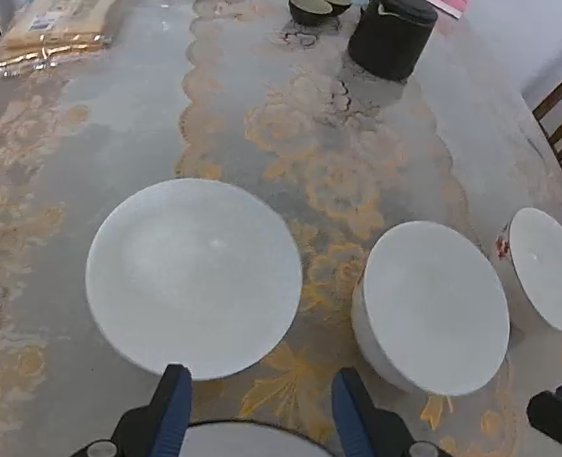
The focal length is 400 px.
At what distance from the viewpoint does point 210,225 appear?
26.4 centimetres

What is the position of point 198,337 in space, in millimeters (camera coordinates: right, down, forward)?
(-51, 67, 233)

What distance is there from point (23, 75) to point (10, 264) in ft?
0.792

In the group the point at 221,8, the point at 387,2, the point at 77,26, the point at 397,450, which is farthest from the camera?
the point at 221,8

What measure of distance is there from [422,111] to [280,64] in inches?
7.30

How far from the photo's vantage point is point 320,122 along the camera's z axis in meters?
0.400

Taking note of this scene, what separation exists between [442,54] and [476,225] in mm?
345

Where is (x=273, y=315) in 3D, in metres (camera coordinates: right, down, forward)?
(-0.004, 0.051, 0.228)

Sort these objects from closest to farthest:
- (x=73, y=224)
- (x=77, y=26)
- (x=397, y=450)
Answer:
(x=397, y=450) < (x=73, y=224) < (x=77, y=26)

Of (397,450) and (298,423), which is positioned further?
(298,423)

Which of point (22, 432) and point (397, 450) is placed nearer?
point (397, 450)

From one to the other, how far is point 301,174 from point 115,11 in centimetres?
32.1

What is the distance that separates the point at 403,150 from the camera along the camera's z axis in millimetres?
411

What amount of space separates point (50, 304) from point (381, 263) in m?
0.239

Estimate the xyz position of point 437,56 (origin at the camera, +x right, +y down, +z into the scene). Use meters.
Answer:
(0.252, -0.282, 0.559)

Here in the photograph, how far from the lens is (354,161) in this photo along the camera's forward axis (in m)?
0.383

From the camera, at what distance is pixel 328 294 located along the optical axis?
0.997 ft

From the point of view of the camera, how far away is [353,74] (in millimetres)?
464

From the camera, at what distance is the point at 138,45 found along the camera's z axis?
407mm

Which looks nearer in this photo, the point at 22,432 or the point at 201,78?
the point at 22,432

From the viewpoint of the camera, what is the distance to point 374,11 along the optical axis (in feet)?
1.361

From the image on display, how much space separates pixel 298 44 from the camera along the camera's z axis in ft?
1.545

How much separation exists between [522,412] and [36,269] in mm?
442
